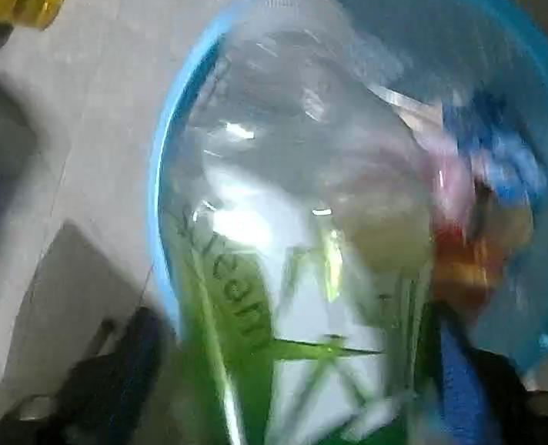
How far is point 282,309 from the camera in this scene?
86 mm

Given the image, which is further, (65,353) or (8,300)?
(8,300)

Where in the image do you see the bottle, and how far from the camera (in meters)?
(293, 163), 0.093 meters

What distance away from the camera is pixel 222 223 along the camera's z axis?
91 millimetres

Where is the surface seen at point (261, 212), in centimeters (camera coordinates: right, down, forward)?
(-0.2, -0.2, 9.0)

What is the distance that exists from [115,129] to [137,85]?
0.078 meters

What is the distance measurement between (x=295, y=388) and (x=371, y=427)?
0.054 feet

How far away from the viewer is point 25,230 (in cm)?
88.3

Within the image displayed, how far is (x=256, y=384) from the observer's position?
83 millimetres

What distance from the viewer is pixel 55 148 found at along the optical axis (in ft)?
2.615

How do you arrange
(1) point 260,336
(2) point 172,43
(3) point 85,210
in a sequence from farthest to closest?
(3) point 85,210 > (2) point 172,43 > (1) point 260,336

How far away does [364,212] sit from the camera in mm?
95

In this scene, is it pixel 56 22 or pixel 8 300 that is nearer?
pixel 56 22

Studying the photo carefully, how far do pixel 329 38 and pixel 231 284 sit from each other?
6.9 centimetres

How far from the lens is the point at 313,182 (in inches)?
3.64

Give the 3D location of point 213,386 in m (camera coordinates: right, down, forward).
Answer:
(-0.011, 0.031, 0.085)

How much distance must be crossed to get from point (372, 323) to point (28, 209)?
936 millimetres

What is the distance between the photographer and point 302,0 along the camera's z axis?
0.399 feet
